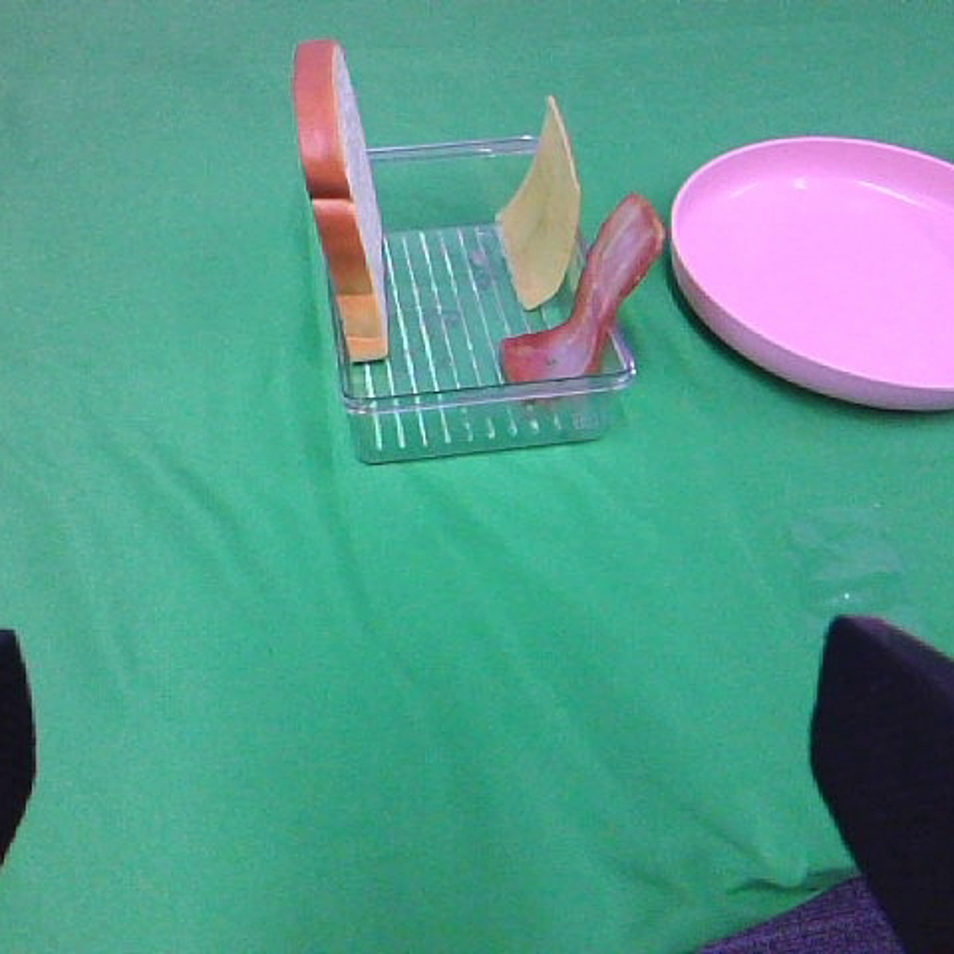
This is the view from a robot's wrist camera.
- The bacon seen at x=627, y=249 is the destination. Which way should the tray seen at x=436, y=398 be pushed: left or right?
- right
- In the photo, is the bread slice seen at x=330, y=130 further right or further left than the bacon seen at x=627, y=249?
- left
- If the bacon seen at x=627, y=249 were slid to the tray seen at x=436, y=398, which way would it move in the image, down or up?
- down
